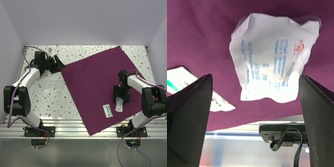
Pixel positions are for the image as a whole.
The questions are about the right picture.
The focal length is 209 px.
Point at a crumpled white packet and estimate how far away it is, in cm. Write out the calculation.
Pixel: (273, 62)
Endpoints: (231, 55), (308, 61)
Apparent span = √((308 − 231)² + (61 − 55)²) = 77 px
Actual span ≈ 5.2 cm
Depth = focal length × actual span / apparent span = 209 × 5.2 / 77 = 14.1 cm
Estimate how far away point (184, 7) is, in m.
0.12
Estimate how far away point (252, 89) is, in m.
0.16
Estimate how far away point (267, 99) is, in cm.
21.0
